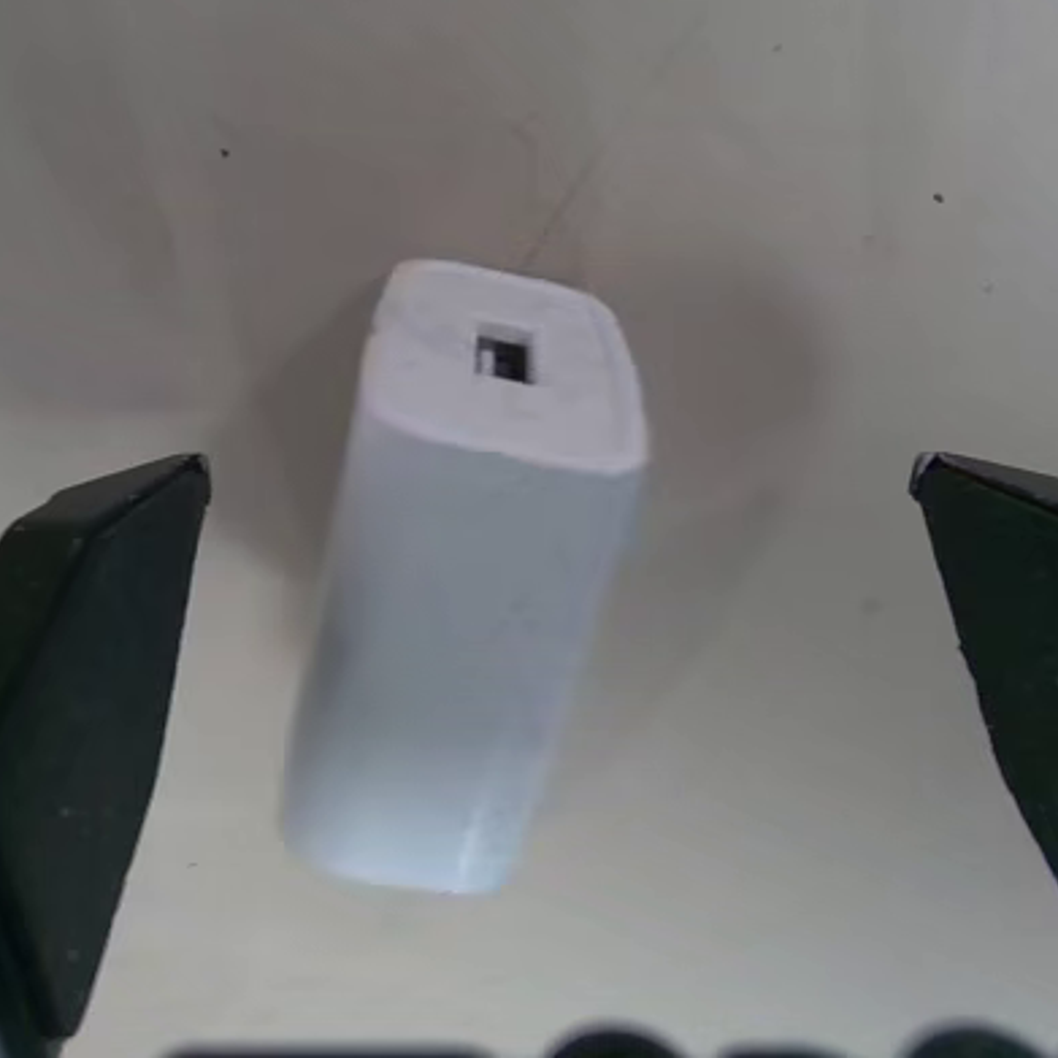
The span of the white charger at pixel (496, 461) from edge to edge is 22 mm.
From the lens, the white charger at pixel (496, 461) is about 80 mm away.
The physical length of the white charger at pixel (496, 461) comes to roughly 57 mm.
